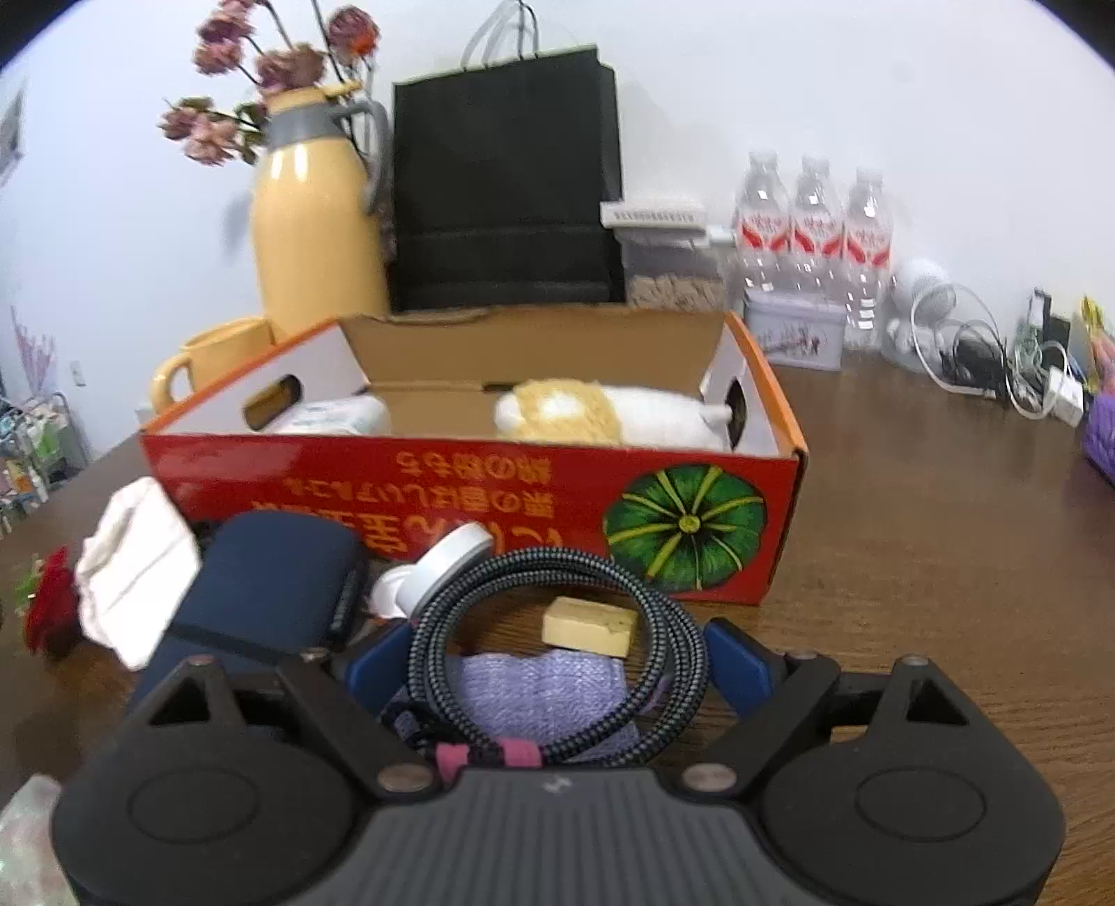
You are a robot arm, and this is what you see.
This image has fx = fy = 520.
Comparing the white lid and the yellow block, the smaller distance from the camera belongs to the white lid.
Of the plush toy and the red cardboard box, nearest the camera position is the red cardboard box.
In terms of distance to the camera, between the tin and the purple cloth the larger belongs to the tin.
